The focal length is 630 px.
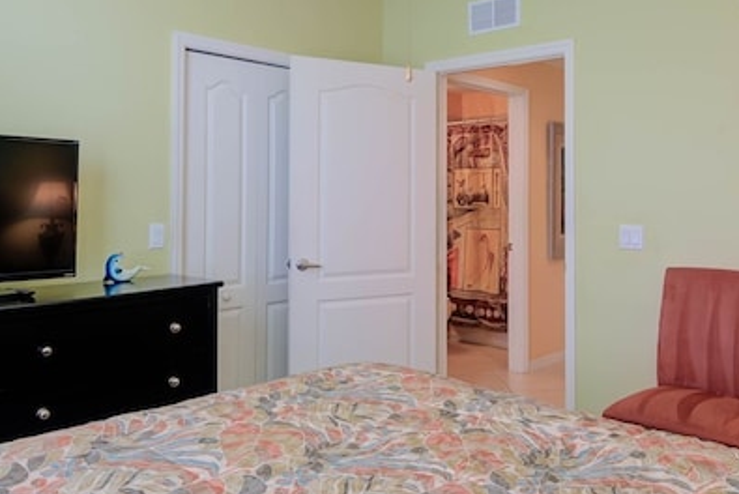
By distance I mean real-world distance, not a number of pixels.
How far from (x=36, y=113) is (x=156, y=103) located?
543mm

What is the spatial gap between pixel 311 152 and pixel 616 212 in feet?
5.31

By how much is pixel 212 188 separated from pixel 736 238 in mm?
2523

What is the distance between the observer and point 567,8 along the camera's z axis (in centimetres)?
324

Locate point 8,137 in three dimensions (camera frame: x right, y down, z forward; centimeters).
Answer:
(-132, -40, 233)

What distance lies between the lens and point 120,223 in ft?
9.65

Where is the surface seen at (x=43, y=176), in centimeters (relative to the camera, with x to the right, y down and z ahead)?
(-125, -27, 246)

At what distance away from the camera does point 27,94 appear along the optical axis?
2630 millimetres

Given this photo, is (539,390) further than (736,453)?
Yes

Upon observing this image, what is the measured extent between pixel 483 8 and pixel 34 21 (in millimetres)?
2312

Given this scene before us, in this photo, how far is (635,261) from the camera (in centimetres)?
309

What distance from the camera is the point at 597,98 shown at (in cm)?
317

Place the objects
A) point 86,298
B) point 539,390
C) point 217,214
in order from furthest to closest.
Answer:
point 539,390
point 217,214
point 86,298

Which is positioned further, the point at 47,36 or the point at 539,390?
the point at 539,390

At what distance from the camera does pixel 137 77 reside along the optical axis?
2.97 metres

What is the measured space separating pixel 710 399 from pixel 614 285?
2.42 feet

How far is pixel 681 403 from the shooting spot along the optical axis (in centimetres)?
253

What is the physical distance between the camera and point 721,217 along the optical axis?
9.22ft

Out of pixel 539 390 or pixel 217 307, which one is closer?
pixel 217 307

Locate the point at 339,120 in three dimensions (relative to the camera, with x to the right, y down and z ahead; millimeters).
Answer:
(-166, -710, 3511)

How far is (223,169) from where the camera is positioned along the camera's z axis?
335cm

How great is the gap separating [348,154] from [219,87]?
0.78 m

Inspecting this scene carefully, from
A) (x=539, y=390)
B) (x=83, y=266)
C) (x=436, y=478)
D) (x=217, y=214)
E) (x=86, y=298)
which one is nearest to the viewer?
(x=436, y=478)
